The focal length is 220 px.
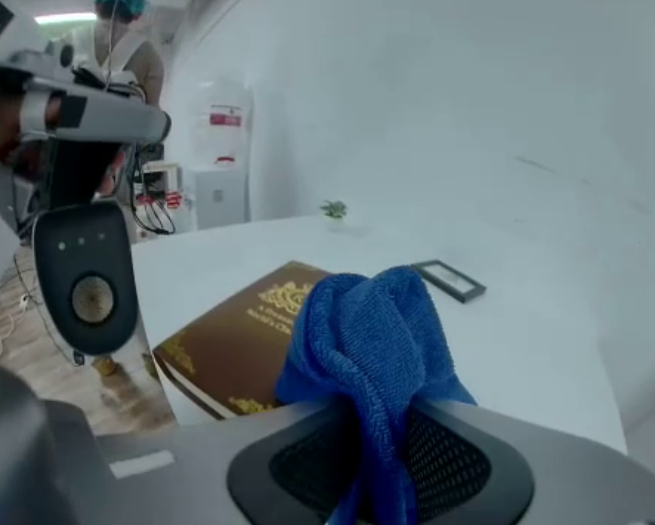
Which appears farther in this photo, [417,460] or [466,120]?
[466,120]

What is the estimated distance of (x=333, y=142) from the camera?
2.480 ft

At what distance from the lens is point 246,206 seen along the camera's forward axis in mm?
1324

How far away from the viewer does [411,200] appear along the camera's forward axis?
58.2 cm

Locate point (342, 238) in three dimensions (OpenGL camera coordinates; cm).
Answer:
(3.9, 6.6, -61.7)

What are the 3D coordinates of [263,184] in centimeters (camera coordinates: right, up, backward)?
(-33.6, 40.2, -116.4)

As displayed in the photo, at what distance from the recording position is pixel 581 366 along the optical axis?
20.6 centimetres

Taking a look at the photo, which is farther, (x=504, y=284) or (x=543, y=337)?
(x=504, y=284)

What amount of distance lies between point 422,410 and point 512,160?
54.9 cm

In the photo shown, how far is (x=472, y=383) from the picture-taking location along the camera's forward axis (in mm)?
212

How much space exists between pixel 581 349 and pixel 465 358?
320 millimetres

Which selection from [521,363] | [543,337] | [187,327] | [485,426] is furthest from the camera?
[543,337]

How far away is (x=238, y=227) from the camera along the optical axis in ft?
1.999

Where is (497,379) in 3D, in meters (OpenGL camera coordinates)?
(0.221, -0.158, -0.215)

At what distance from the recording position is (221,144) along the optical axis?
1.153 metres

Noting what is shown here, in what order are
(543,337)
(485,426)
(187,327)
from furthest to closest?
(543,337), (187,327), (485,426)

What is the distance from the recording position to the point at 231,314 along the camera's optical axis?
227mm

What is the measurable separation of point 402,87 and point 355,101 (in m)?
0.175

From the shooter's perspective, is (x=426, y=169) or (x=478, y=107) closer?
(x=478, y=107)

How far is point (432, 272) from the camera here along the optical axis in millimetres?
465

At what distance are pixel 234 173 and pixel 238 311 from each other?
118.7 centimetres

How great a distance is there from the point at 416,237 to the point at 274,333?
1.668 ft

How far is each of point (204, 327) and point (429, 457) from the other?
0.213m
